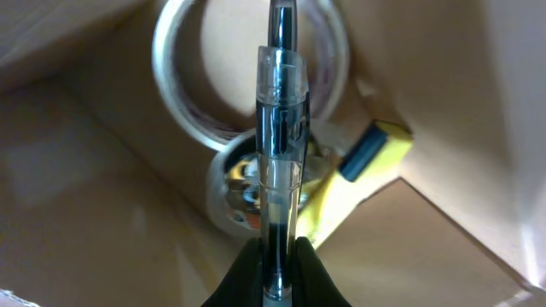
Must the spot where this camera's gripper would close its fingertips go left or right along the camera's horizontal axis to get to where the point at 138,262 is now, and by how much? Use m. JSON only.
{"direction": "left", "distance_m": 0.058}

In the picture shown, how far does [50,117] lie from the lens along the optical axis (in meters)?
0.123

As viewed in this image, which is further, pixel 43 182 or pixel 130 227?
pixel 130 227

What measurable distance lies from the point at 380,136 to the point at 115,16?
134 millimetres

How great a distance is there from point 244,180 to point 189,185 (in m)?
0.057

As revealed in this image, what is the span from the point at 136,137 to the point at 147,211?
43 mm

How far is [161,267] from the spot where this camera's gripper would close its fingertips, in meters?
0.064

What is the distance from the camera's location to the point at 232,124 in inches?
6.50

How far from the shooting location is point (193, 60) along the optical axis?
0.146 meters

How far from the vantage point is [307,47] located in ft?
0.490

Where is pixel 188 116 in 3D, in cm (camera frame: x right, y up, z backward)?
(-4.3, 1.9, -13.8)

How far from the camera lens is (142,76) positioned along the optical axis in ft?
0.470

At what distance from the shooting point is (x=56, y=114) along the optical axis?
12.7cm

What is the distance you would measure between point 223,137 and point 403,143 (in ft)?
0.303

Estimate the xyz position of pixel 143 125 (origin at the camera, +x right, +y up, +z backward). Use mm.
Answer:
(-74, 16, -155)

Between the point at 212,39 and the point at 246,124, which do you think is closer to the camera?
the point at 212,39

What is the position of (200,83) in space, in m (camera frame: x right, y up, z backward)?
(-0.041, 0.039, -0.151)

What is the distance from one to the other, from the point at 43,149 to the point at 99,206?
0.102ft

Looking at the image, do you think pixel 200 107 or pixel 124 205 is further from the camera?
pixel 200 107

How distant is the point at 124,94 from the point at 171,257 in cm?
8.8

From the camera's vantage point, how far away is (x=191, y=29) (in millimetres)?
139

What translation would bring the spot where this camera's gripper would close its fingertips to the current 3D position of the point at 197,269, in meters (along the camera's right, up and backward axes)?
(-0.041, -0.029, -0.055)

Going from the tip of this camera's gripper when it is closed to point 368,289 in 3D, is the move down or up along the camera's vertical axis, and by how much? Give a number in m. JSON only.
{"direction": "down", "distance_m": 0.041}

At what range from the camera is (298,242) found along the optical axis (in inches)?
3.42

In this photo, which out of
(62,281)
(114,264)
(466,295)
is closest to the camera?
(62,281)

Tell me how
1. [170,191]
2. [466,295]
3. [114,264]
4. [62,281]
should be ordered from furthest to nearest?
[170,191], [466,295], [114,264], [62,281]

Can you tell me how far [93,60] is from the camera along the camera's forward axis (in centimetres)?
13.6
